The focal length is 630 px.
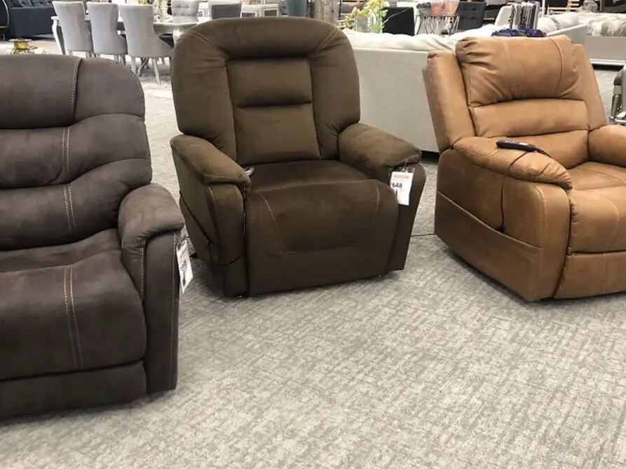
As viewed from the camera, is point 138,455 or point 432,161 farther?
point 432,161

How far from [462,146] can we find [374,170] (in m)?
0.43

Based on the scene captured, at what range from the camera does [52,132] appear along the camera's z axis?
2.30 m

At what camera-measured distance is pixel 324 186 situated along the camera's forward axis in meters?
2.64

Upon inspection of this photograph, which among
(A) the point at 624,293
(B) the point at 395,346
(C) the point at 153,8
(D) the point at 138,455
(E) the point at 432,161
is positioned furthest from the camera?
(C) the point at 153,8

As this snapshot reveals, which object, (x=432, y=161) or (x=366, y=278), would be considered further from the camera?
(x=432, y=161)

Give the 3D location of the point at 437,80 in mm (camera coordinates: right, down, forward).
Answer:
(580, -721, 2974)

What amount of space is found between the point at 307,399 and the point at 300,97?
1541 mm

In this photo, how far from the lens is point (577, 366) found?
2.31m

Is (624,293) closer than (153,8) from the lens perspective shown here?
Yes

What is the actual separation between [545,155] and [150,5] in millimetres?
5720

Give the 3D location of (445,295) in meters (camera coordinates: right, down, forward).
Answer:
(0.59, 0.27, 2.82)

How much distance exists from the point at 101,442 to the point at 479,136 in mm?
2080

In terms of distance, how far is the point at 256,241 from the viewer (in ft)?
8.35

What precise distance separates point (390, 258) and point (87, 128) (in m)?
1.40

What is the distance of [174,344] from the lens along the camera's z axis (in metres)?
2.01

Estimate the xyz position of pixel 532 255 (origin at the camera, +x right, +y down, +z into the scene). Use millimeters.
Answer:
(884, 84, 2570)

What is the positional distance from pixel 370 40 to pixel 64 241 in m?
2.94

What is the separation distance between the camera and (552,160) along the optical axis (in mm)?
2573

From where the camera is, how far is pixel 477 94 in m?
2.98

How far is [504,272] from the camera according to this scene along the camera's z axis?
9.01ft

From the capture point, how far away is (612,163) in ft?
10.1

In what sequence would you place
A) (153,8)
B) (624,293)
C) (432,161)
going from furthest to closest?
1. (153,8)
2. (432,161)
3. (624,293)
